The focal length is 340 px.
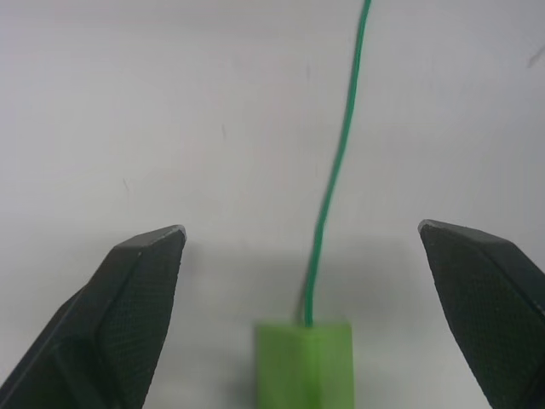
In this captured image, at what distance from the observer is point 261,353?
10.7cm

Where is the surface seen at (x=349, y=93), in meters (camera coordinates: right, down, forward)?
(0.032, -0.047, 0.142)

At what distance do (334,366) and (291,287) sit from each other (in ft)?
0.098

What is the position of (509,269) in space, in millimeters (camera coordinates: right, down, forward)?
(46, 13, 65)

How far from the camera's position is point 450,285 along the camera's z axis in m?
0.084

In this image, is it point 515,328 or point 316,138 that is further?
point 316,138

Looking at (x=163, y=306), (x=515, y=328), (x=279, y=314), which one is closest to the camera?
(x=515, y=328)

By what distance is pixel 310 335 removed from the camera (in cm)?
9.1

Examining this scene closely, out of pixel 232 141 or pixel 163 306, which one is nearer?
pixel 163 306

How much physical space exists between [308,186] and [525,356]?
0.084 m

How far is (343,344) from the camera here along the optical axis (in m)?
0.098

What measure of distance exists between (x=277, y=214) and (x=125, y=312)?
71 mm

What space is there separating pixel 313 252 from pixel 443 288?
4.4 cm

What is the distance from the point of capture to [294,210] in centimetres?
12.6

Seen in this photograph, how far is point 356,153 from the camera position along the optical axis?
133mm

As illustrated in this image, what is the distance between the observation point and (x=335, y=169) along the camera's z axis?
5.14 inches

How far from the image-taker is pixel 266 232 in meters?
0.123

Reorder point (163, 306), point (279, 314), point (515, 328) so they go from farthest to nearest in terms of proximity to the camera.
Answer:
1. point (279, 314)
2. point (163, 306)
3. point (515, 328)

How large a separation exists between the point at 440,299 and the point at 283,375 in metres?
0.049

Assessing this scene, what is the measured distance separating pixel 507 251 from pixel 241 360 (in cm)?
8.3

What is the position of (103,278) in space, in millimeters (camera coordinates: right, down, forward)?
(-33, 14, 65)

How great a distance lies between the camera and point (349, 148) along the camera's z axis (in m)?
0.134

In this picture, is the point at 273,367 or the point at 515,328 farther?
the point at 273,367
